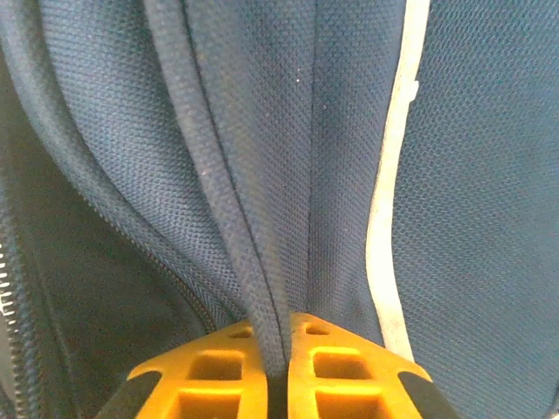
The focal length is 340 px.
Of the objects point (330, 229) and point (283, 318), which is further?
point (330, 229)

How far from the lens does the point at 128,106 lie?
2.50 inches

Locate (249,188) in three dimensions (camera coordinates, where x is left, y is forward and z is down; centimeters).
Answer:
(0.5, 6.3, -0.3)

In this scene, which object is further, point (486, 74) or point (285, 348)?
point (486, 74)

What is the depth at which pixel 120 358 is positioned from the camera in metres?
0.100

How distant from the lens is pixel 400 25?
80mm

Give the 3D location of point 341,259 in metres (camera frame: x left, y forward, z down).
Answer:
(-0.018, 0.098, 0.015)

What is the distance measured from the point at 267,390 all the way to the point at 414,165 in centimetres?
7.0

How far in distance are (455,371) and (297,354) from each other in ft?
0.267

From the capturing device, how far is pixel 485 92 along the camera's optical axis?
9.2 centimetres

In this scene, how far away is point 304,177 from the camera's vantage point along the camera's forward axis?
0.274 feet

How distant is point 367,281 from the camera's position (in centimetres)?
10.7

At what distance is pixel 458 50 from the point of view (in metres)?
0.088

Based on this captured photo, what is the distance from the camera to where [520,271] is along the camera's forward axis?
0.115 metres

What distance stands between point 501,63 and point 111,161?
9.9 cm

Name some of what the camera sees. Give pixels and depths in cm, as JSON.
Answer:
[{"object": "navy fabric", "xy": [472, 175], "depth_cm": 10.0}]

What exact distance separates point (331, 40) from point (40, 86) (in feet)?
0.189

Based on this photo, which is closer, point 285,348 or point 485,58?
point 285,348
